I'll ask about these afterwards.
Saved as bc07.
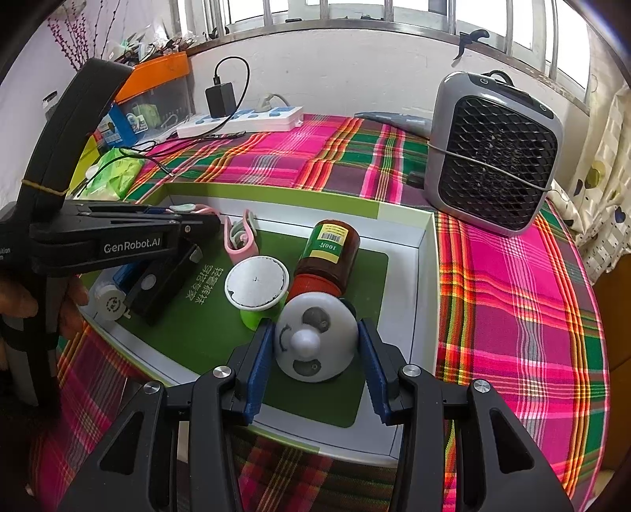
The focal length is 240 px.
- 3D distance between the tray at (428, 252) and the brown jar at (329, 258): 2.5 inches
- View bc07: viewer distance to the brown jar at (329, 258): 5.0 inches
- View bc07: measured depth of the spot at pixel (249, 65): 17.2 inches
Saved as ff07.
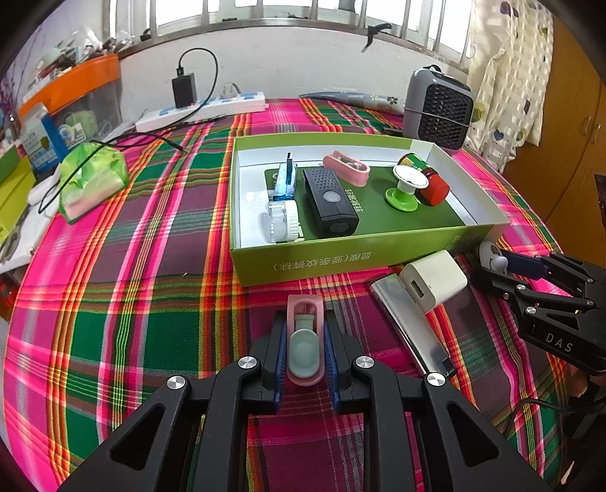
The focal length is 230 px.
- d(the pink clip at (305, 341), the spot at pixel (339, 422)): 1.9 inches
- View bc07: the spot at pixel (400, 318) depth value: 5.3 inches
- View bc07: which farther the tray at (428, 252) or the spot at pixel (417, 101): the spot at pixel (417, 101)
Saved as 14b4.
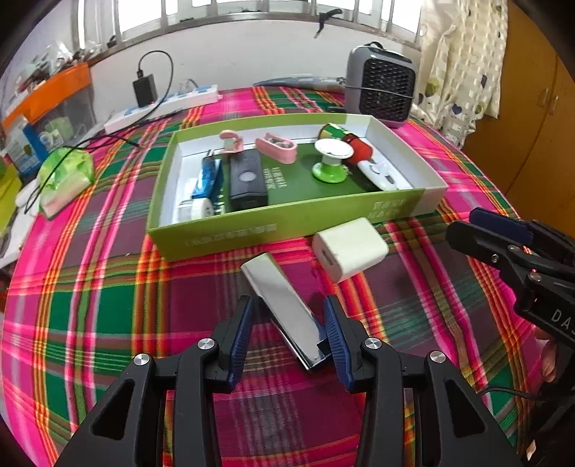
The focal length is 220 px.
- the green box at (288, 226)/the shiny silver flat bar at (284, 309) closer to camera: the shiny silver flat bar
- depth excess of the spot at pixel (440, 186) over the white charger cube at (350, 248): 0.9 inches
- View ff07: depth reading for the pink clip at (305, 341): 4.0 inches
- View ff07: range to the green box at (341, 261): 5.4 inches
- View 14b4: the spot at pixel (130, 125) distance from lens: 12.2 inches
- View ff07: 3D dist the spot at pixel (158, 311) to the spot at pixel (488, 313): 9.2 inches
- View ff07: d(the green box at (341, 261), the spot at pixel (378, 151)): 6.7 inches
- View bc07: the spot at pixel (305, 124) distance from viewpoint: 14.2 inches
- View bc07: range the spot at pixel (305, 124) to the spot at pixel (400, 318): 14.0 inches
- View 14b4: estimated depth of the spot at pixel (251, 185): 6.1 inches
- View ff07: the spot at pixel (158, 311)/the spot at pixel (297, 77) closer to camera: the spot at pixel (158, 311)
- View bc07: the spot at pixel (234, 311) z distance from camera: 5.7 inches
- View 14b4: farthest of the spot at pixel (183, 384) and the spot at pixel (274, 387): the spot at pixel (274, 387)
